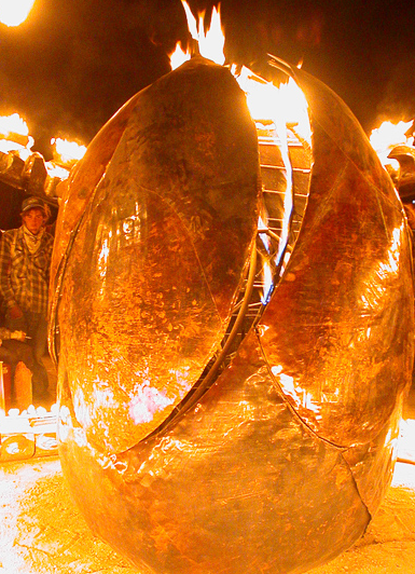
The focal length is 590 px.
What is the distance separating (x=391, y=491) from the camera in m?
3.68

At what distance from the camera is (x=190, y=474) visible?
207 centimetres

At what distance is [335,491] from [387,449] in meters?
0.34

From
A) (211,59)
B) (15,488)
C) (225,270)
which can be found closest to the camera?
(225,270)

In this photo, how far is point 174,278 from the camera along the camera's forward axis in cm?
205

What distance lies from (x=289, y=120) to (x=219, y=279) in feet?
3.83

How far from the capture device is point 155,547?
7.16 ft

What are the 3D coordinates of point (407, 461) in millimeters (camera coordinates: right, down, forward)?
(1418, 1231, 4153)

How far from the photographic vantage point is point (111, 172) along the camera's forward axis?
7.43 feet

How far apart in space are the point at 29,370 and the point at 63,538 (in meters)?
3.46

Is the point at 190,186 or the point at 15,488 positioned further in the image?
the point at 15,488

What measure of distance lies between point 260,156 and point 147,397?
0.99 meters

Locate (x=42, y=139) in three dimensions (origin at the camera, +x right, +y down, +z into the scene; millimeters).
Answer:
(-2630, -2342, 9603)

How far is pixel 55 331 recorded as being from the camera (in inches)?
98.2

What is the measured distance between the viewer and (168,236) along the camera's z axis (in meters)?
2.07

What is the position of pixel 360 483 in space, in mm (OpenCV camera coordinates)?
(593, 763, 2274)

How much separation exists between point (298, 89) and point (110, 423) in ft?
4.75

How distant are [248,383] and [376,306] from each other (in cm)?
57

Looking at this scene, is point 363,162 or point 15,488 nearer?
point 363,162

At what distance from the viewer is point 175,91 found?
227 centimetres

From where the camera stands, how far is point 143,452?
2.11m

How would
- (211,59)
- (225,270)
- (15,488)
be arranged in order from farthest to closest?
(15,488) > (211,59) > (225,270)
